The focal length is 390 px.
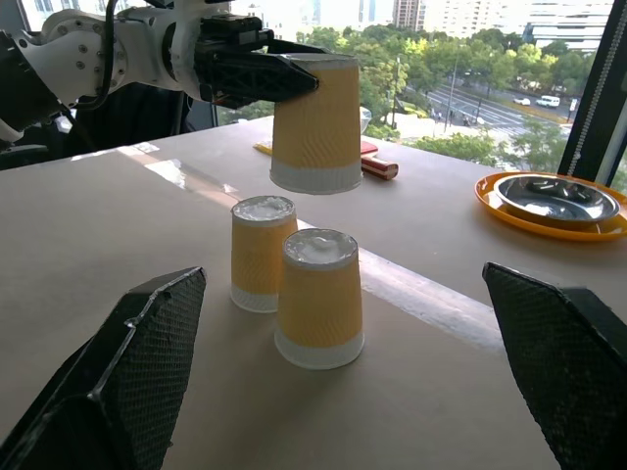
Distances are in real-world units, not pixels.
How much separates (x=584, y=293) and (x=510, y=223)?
44.6 centimetres

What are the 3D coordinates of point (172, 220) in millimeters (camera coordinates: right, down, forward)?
(-163, -19, 475)

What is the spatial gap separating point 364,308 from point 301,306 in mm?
87

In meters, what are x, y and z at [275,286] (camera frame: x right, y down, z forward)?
(-0.026, 0.042, 0.328)

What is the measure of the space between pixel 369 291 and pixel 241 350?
0.13 meters

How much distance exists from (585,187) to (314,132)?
433mm

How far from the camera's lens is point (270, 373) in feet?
0.91

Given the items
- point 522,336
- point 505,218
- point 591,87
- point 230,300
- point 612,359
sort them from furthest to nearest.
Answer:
point 591,87
point 505,218
point 230,300
point 522,336
point 612,359

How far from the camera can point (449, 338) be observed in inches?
12.10

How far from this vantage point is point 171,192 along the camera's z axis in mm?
549

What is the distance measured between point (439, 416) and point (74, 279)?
342 millimetres

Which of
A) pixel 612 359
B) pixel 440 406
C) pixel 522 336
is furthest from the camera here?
pixel 440 406

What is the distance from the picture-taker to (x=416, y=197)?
53.8 centimetres

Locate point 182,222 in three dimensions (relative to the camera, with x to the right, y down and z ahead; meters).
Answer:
(-0.150, -0.016, 0.470)

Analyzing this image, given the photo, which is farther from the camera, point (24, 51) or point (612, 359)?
point (24, 51)

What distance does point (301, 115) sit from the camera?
0.831 ft

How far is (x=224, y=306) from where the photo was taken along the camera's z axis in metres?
0.34

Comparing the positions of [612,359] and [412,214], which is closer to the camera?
[612,359]

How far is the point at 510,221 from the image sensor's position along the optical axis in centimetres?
47.2

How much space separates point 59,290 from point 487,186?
0.53 metres

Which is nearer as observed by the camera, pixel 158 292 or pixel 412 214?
pixel 158 292

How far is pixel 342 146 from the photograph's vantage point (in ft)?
0.88

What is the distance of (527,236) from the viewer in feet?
1.48
